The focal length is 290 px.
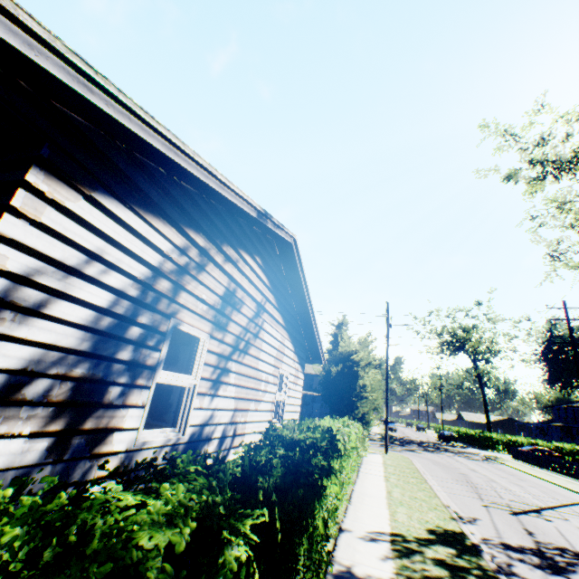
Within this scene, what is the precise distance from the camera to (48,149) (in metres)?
2.47

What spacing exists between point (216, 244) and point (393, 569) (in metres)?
6.80

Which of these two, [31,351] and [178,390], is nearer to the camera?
[31,351]

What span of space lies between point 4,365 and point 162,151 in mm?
2343

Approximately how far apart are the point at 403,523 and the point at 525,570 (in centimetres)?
255

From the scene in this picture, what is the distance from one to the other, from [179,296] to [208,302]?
75cm

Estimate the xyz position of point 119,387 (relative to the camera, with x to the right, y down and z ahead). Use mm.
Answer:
(-1879, 1087, 3207)

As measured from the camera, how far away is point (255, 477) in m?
2.70

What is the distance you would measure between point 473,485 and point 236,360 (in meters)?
16.4

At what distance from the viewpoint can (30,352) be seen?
237 centimetres

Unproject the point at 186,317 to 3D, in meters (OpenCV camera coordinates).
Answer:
(-1.52, 0.41, 4.30)

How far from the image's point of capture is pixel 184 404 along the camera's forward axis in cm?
452

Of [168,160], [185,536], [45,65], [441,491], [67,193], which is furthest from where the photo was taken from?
[441,491]

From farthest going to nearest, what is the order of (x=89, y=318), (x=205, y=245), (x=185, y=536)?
(x=205, y=245)
(x=89, y=318)
(x=185, y=536)

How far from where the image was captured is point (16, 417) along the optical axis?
2.29m

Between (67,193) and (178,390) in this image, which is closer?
(67,193)

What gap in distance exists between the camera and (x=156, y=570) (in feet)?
4.75

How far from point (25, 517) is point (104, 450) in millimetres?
2088

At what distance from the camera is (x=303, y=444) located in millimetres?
5273

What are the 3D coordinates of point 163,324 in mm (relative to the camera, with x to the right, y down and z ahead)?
(-1671, 461, 3832)

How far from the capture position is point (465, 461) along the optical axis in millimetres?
24344

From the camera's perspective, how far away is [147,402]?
358 centimetres

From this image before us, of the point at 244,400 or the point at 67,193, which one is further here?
the point at 244,400
